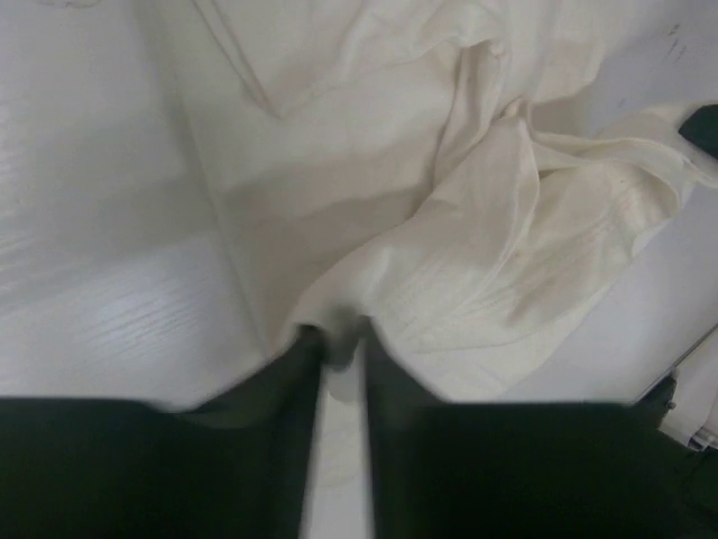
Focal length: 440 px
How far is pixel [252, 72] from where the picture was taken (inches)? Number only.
6.0

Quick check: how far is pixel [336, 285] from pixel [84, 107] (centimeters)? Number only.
9.6

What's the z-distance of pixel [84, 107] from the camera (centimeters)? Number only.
13.1

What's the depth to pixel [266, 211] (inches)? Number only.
7.0

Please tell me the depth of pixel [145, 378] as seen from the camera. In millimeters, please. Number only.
175

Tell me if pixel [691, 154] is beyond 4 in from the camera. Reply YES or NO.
YES

